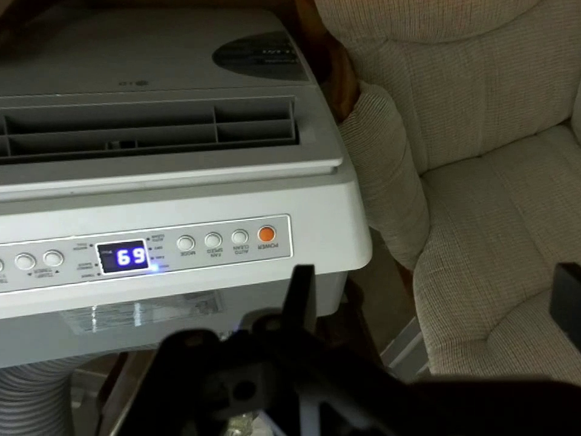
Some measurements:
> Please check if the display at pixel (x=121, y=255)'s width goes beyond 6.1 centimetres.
No
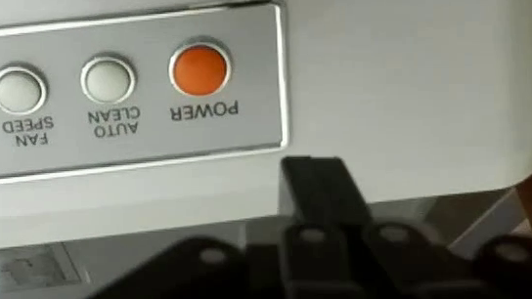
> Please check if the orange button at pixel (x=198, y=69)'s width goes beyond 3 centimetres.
No
